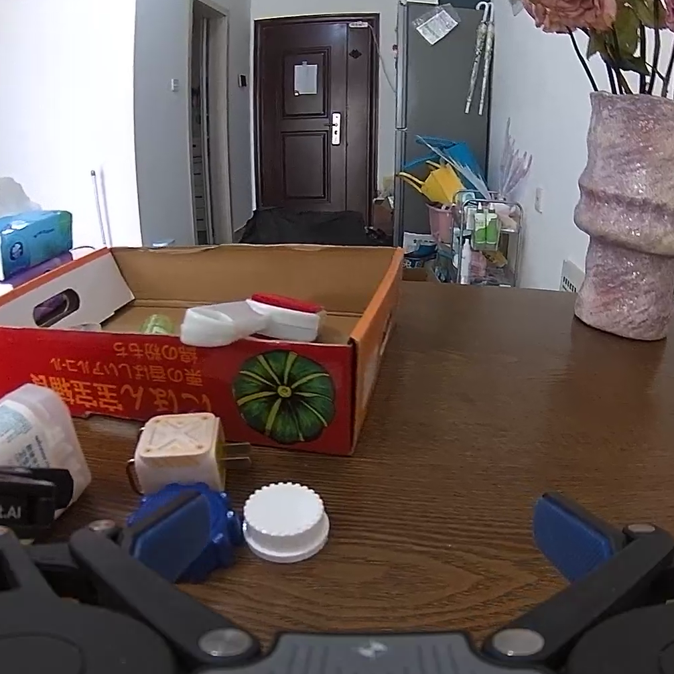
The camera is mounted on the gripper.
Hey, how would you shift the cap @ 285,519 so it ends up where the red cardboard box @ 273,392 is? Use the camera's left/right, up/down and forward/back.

1.5 cm to the left / 5.6 cm up / 5.2 cm forward

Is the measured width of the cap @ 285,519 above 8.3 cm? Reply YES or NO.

NO

